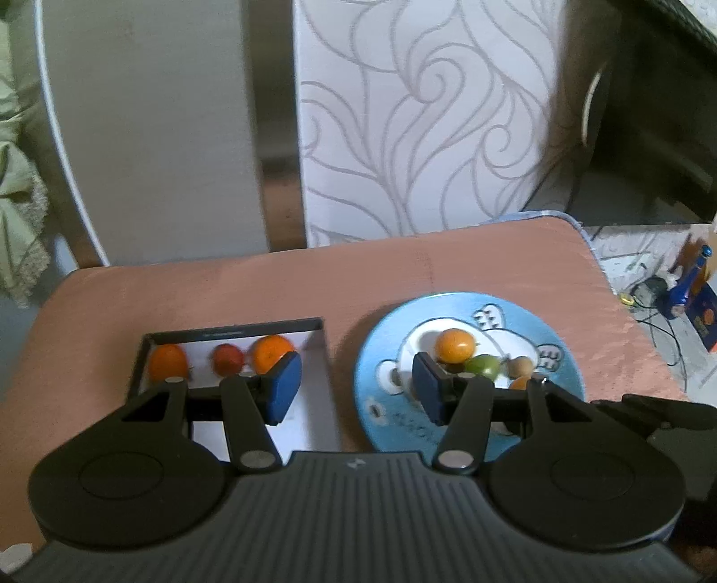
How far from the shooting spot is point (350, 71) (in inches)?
15.03

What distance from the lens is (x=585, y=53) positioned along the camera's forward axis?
37.9 centimetres

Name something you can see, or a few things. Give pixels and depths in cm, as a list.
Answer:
- black-rimmed tray [234, 331]: 28.0 cm

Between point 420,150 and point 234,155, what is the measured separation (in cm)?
27.4

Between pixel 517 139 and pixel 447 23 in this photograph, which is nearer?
pixel 447 23

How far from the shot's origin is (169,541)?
0.034 metres

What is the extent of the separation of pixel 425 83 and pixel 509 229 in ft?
0.845

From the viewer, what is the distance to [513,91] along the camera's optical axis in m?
0.427

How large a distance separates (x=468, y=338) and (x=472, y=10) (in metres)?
0.438

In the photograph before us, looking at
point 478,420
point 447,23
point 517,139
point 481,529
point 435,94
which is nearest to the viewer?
point 481,529

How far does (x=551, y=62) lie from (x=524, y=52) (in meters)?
0.062

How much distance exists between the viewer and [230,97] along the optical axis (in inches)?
12.78

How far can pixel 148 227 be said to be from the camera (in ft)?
1.344

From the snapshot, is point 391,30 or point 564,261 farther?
point 564,261

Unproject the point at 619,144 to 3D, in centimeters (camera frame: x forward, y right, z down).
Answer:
(41.6, 45.9, -24.1)

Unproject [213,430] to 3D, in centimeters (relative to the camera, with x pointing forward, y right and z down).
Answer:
(24.1, -12.0, 12.4)

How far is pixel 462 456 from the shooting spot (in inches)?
2.43

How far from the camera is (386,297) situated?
0.368 m
